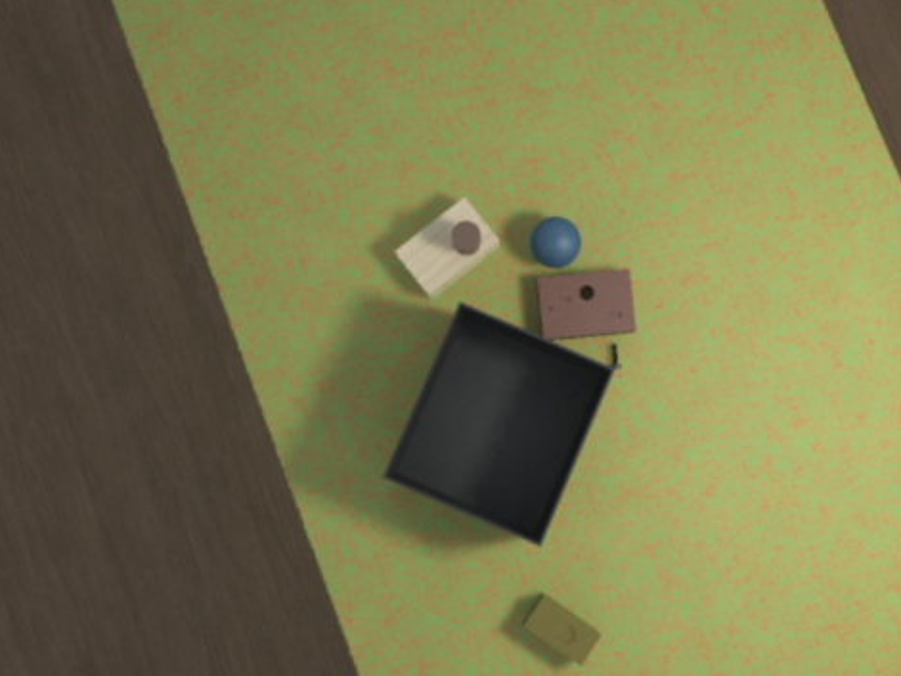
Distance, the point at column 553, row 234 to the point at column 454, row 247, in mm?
108 mm
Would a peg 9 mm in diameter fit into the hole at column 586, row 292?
yep
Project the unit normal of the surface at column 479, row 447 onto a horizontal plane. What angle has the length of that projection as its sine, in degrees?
0 deg
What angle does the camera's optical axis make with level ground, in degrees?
84 deg
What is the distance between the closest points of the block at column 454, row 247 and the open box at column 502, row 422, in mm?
35 mm
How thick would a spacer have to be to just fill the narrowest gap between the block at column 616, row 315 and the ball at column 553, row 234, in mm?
8 mm
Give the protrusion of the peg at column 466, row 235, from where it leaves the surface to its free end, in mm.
39 mm
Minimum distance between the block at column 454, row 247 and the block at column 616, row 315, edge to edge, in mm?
56 mm
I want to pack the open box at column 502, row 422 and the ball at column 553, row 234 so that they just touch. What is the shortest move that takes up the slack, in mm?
82 mm
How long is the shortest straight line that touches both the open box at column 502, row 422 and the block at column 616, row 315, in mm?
8 mm
